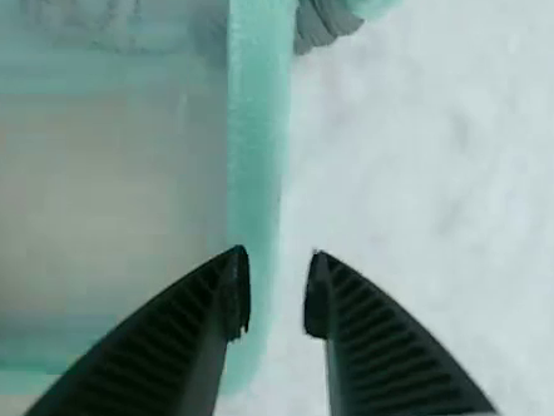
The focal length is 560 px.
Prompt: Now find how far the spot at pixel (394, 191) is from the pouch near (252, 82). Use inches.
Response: 2.0 inches

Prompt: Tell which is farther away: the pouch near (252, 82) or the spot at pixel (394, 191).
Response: The spot at pixel (394, 191)

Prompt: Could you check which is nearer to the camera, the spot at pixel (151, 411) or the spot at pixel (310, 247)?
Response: The spot at pixel (151, 411)

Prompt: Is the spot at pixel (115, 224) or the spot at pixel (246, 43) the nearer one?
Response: The spot at pixel (246, 43)

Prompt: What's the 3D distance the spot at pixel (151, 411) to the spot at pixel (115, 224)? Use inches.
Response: 3.5 inches

